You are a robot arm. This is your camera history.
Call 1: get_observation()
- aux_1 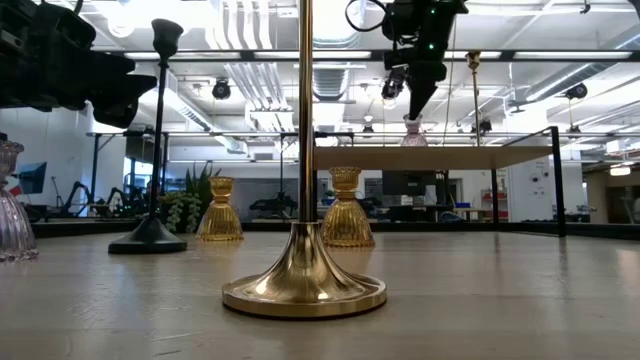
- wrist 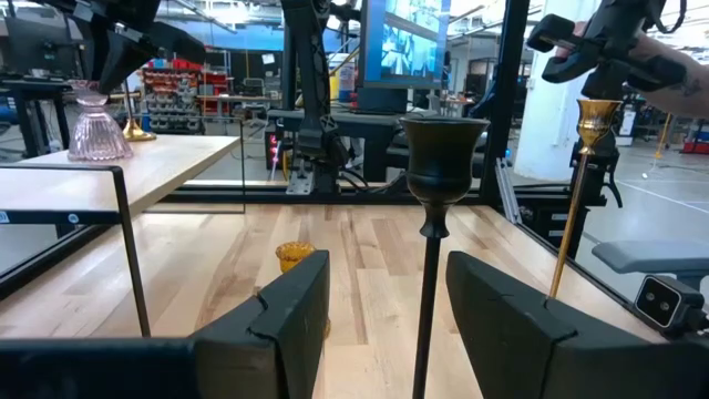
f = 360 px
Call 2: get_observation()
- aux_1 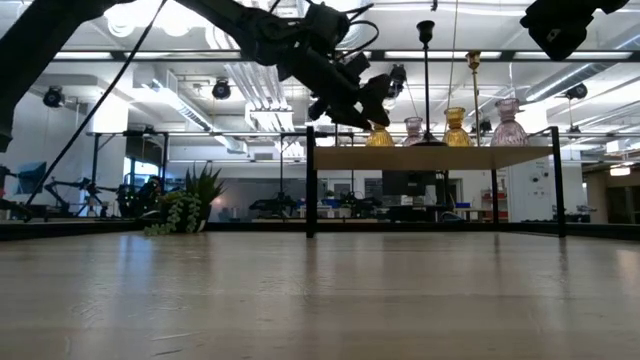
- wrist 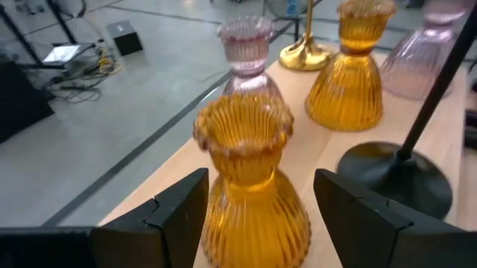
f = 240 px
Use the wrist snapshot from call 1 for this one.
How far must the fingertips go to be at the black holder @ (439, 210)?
approx. 0.039 m
